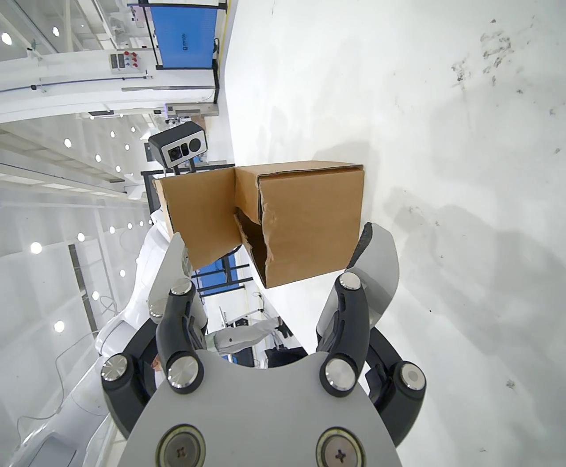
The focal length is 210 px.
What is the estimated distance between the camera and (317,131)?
0.20m

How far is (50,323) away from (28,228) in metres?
1.61

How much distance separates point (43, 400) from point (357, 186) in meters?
5.09

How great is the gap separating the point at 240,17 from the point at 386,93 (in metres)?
0.39

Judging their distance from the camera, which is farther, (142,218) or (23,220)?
(142,218)

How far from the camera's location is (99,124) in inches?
184.60

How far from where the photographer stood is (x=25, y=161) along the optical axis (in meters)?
3.40

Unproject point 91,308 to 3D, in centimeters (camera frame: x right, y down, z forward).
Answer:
(-344.1, 149.1, 426.0)

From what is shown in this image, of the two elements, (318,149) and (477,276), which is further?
(318,149)

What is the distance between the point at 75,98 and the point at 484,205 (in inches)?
190.43

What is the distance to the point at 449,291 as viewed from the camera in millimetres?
105

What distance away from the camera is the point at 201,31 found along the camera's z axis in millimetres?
2832

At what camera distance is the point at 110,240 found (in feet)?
16.26

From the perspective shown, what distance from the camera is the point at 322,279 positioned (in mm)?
249

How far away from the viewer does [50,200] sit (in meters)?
3.83

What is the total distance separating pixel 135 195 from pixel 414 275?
645.9 centimetres

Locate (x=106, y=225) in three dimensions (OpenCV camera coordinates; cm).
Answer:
(-360.6, -17.1, 491.1)

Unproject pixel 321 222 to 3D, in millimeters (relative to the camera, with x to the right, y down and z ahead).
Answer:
(38, -7, 146)

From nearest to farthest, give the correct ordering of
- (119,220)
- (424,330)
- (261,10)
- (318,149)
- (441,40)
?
(441,40), (424,330), (318,149), (261,10), (119,220)

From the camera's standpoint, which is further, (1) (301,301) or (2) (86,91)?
(2) (86,91)

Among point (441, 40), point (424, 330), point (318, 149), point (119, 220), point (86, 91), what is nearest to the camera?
point (441, 40)

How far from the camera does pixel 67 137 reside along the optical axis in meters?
3.91

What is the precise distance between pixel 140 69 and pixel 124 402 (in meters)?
4.66
